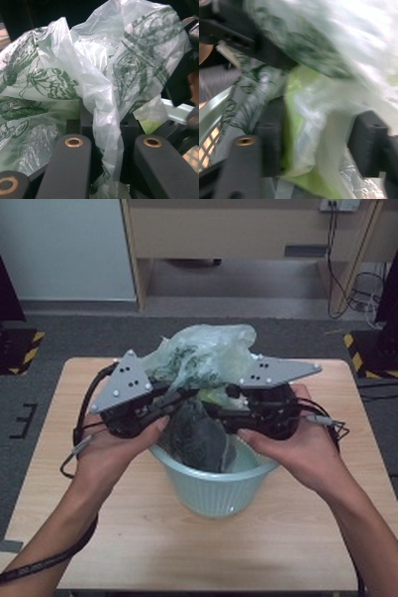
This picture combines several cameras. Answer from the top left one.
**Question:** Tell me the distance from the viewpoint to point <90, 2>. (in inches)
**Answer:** 50.2 inches

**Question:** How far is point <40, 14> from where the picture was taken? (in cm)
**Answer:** 138.8 centimeters

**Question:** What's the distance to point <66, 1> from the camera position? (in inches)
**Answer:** 53.9 inches

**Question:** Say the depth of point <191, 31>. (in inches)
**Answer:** 6.6 inches

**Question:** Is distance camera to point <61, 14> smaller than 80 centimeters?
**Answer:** Nope

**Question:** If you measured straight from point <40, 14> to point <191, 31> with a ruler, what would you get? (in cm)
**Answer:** 140.4 centimeters

